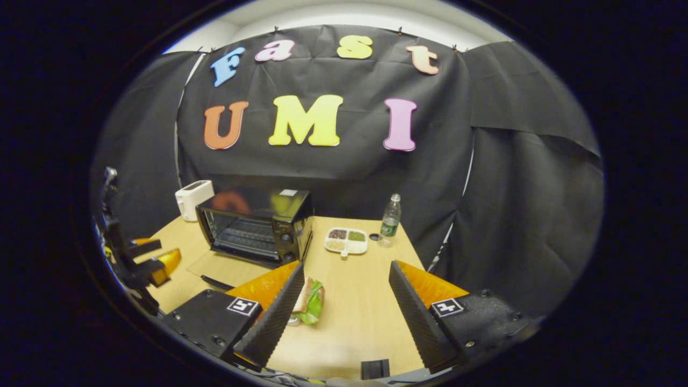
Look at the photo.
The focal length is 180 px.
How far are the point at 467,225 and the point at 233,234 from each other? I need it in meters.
1.063m
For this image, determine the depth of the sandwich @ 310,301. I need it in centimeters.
27.6cm
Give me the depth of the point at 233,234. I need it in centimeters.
50.3cm
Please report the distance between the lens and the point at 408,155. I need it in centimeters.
75.9cm
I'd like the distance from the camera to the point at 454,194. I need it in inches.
31.7in
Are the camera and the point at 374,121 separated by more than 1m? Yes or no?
no
